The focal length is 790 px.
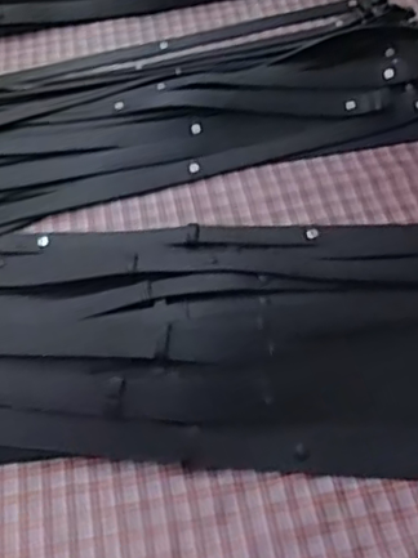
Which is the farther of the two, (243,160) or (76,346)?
(243,160)

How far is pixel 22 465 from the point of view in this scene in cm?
68.6

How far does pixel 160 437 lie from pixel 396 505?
198 millimetres

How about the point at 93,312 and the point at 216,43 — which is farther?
the point at 216,43

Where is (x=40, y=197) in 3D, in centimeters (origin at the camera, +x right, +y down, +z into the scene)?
(-19.3, -9.3, 89.2)

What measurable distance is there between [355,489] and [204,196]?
1.220 ft

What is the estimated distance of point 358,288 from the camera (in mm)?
757

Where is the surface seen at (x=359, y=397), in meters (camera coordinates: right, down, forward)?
(0.128, 0.101, 0.687)

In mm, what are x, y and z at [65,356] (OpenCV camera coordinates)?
(-129, 69, 703)

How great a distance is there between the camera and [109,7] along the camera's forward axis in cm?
113.4

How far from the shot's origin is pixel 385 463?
669mm

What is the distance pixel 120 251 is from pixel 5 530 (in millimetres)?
293

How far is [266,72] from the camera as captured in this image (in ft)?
3.182

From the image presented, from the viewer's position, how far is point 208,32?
3.591 feet

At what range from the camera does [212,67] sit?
0.991 metres

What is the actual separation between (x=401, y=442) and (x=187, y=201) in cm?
35.8

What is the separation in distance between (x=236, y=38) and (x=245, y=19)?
0.175 feet

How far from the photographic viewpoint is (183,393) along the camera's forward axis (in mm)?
672

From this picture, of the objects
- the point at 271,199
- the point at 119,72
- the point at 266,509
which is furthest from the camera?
the point at 119,72

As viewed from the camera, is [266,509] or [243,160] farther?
[243,160]

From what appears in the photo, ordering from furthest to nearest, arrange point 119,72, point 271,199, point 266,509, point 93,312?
1. point 119,72
2. point 271,199
3. point 93,312
4. point 266,509

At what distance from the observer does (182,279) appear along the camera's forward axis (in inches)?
30.19

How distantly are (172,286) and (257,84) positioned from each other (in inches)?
13.20
